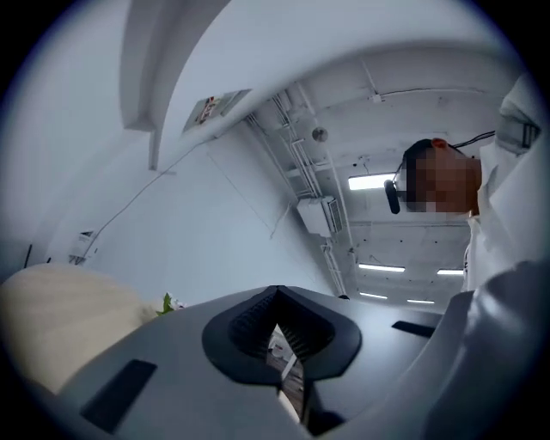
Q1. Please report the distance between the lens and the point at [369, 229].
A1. 274.0 cm, roughly.

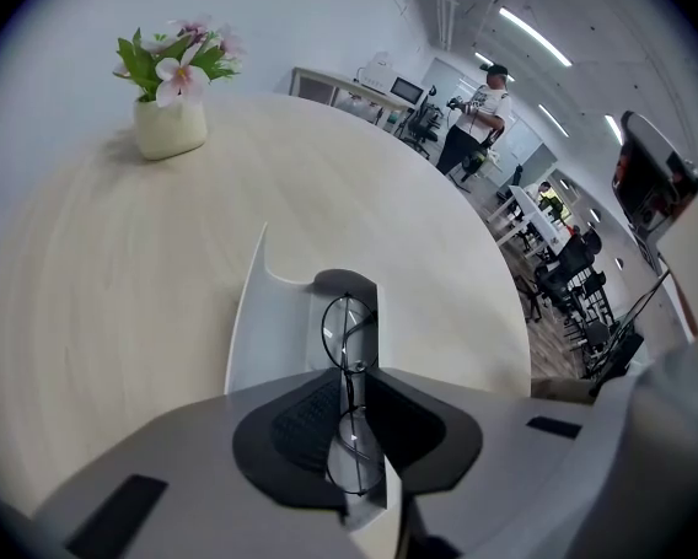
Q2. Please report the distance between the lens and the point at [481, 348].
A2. 18.3 cm, roughly.

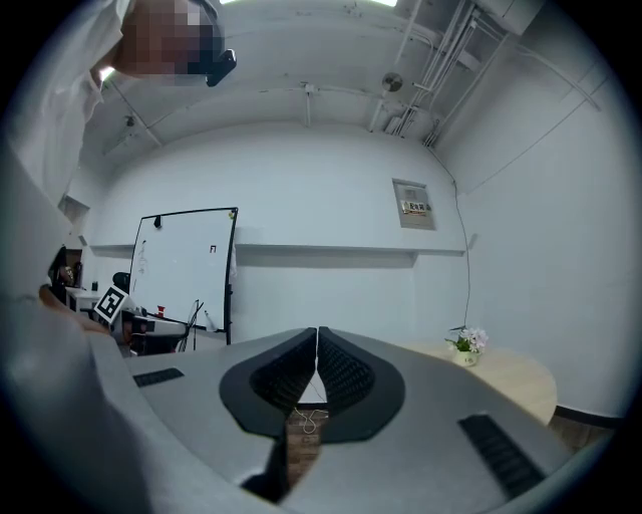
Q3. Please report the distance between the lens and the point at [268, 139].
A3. 142.3 cm, roughly.

